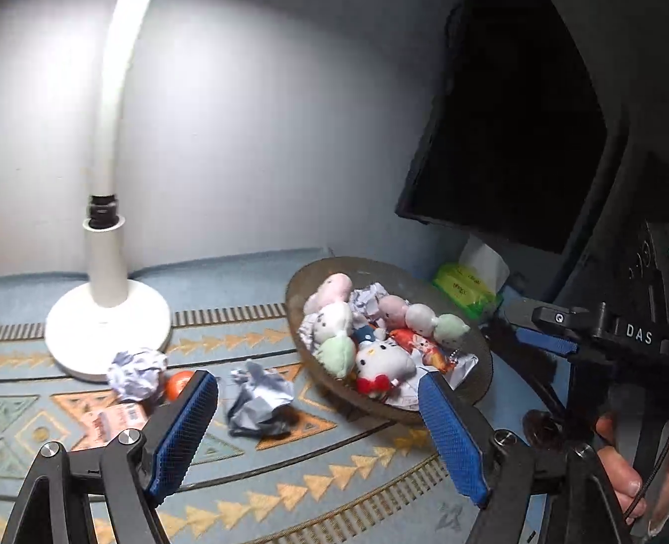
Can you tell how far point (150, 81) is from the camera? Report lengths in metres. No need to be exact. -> Close to 0.25 m.
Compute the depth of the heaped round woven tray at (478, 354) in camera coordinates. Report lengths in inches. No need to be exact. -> Estimated at 14 in.
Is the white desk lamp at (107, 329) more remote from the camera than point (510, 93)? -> no
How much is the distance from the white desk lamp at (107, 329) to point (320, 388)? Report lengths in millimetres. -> Around 250 mm.
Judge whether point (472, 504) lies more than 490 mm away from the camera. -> no
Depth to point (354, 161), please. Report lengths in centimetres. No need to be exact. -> I'd estimate 45 cm.
